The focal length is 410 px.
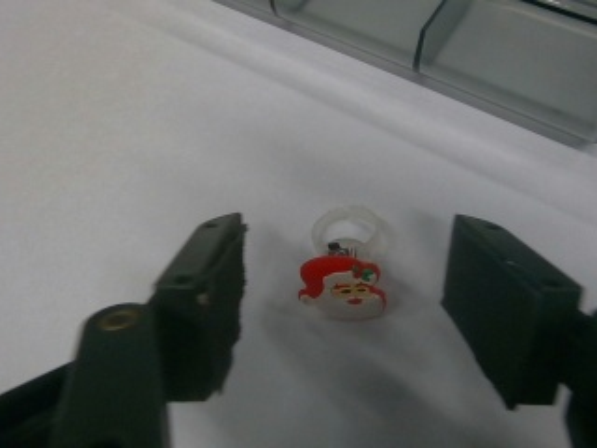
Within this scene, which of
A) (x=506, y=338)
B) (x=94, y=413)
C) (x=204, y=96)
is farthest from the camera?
(x=204, y=96)

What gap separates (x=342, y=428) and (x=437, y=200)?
0.237 feet

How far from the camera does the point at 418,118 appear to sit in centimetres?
14.1

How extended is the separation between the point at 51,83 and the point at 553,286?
0.606 feet

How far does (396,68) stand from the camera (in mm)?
147

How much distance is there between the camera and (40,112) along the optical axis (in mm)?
158

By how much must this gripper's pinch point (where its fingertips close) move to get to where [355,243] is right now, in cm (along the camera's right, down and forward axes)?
(0.7, 0.0, 1.2)

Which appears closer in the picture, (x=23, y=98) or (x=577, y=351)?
(x=577, y=351)

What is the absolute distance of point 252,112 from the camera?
0.148m

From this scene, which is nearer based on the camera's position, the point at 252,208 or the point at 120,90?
the point at 252,208

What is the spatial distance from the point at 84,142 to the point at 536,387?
0.511 feet

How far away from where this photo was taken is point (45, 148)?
0.151 meters

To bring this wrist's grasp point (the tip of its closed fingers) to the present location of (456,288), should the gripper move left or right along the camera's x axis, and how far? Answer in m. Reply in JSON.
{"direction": "right", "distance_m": 0.025}

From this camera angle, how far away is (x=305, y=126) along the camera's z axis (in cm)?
14.4

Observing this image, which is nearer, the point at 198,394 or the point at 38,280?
the point at 198,394

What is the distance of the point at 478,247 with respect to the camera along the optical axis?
3.21 inches

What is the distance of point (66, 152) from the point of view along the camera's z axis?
5.86 inches

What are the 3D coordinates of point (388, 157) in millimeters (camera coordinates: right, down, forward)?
(30, -22, 135)

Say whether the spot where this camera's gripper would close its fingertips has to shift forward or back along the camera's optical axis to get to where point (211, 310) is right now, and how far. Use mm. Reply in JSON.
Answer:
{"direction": "back", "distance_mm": 40}

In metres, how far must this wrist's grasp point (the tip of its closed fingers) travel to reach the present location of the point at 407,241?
0.025

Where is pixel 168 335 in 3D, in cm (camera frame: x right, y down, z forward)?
(-2.2, 1.9, 6.9)

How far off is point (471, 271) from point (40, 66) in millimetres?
182

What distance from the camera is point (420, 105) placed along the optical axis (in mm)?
143

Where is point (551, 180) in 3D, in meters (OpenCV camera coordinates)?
(0.080, -0.014, 0.127)

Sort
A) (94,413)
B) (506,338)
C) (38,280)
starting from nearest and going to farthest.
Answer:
(94,413)
(506,338)
(38,280)

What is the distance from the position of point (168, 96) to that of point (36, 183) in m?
0.057

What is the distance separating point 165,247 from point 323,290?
5.6 cm
